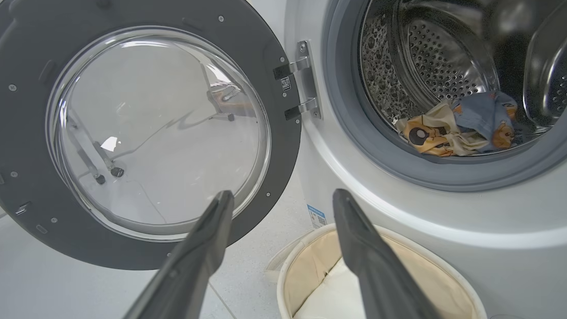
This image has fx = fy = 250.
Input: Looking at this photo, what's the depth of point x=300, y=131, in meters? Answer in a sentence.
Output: The depth of point x=300, y=131 is 0.50 meters.
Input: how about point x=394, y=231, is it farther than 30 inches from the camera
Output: No
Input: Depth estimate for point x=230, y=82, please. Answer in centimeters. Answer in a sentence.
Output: Point x=230, y=82 appears at a camera distance of 40 centimeters.
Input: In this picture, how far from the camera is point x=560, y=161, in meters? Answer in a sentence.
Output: The distance between the lens and point x=560, y=161 is 0.26 meters.
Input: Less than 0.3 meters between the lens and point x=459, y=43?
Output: No
